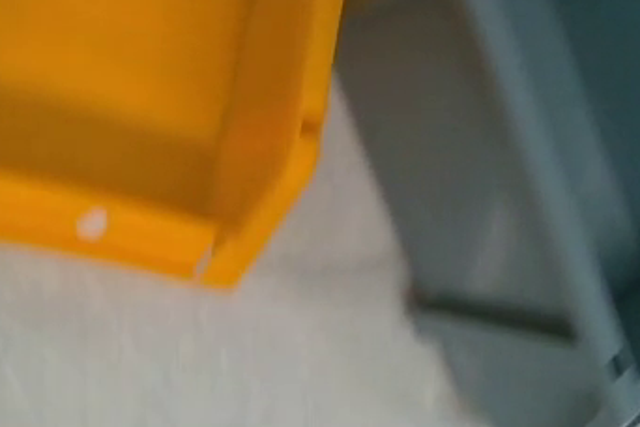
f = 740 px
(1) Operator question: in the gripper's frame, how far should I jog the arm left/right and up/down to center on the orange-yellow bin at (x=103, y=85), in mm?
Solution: 82 mm to the left and 36 mm down
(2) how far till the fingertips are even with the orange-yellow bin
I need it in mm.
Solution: 189 mm
